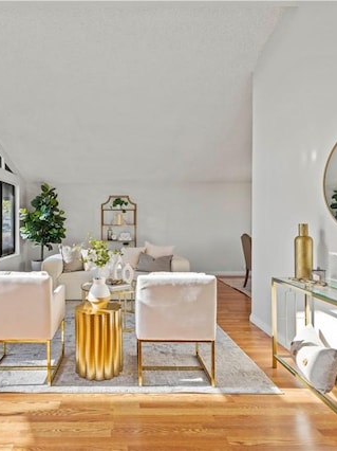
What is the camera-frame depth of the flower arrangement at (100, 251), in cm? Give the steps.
Opposite edges: (81, 253), (118, 253)
Actual size parallel to the image plane ≈ 32.5 cm
Size in pixels = 118 − 81 = 37 px
Focal length ≈ 360 px
Depth = focal length × actual size / size in pixels = 360 × 32.5 / 37 = 316.2 cm
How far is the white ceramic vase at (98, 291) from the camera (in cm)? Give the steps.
Opposite edges: (98, 277), (98, 308)
Actual size parallel to the image plane ≈ 24.2 cm
Size in pixels = 308 − 277 = 31 px
Depth = focal length × actual size / size in pixels = 360 × 24.2 / 31 = 281.0 cm
